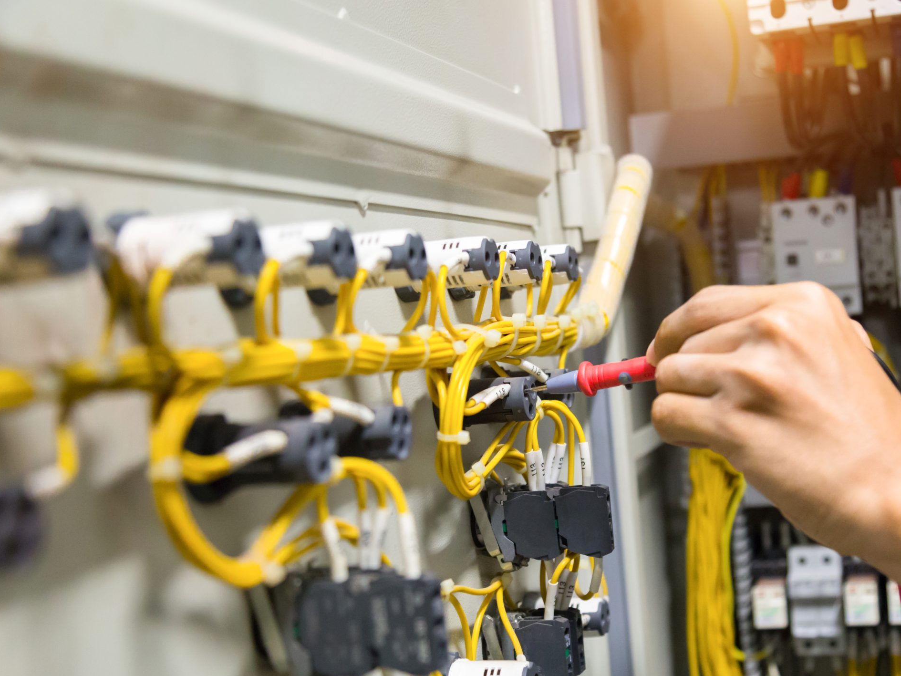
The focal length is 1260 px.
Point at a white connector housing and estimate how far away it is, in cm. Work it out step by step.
Position in the image: (192, 248)
Edge pixels: (113, 245), (263, 253)
Apparent size = sqrt((263 - 113)^2 + (253 - 245)^2) = 150 px
Real size: about 4.9 cm
Distance = focal length * real size / apparent size = 1260 * 4.9 / 150 = 41.2 cm
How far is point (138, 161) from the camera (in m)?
0.43
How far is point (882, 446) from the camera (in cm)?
46.5
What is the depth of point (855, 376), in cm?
47.3
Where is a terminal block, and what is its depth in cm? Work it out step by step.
Position in the image: (358, 624)
Edge pixels: (263, 631), (444, 627)
Apparent size = sqrt((444 - 263)^2 + (631 - 627)^2) = 181 px
Real size: about 6.3 cm
Distance = focal length * real size / apparent size = 1260 * 6.3 / 181 = 43.9 cm
